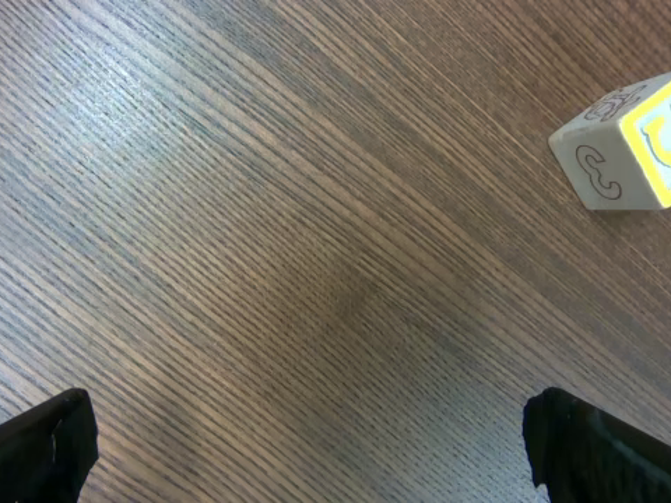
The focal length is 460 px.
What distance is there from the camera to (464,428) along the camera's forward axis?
0.16m

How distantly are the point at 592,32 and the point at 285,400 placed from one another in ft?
0.53

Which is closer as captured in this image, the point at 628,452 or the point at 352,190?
the point at 628,452

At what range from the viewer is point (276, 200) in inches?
5.59

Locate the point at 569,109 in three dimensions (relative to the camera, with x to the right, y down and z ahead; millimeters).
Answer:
(80, -49, 157)

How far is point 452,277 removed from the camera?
154mm

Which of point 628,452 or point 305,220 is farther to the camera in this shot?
point 305,220

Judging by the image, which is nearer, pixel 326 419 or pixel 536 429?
pixel 536 429

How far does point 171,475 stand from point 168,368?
35mm

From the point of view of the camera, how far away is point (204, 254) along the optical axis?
139 millimetres

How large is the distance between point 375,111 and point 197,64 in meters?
0.06

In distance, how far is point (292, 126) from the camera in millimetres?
141

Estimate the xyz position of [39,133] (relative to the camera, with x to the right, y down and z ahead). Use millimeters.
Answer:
(-86, -35, 129)

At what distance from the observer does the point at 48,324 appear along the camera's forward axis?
0.13 meters

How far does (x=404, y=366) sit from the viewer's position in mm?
154

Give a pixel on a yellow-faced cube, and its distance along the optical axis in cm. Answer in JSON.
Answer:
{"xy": [646, 137], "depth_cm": 12.8}

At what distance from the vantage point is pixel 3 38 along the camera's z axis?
0.12m

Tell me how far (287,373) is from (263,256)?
0.04m
